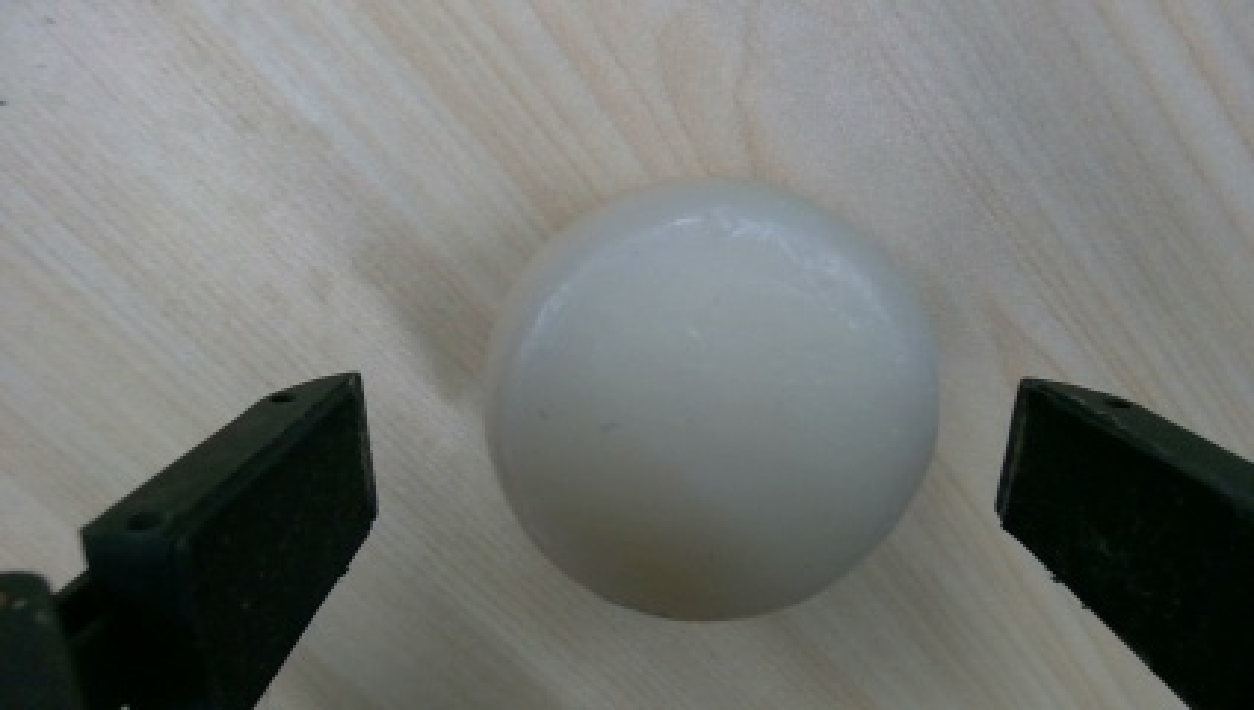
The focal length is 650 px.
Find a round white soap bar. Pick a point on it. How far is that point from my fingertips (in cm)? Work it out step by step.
Where the fingertips would meet: at (676, 392), depth: about 11.2 cm
Round white soap bar: at (711, 371), depth: about 8.0 cm
Ahead = object depth - fingertip depth = 8.0 - 11.2 = -3.2 cm
Right of the fingertips: about 0.2 cm
Down from the fingertips: about -0.4 cm
Straight-line distance = sqrt(ahead^2 + right^2 + down^2) = sqrt((-3.2)^2 + 0.2^2 + (-0.4)^2) = 3.2 cm
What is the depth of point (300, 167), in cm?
11.2
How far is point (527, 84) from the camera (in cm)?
10.9
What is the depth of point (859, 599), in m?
0.137
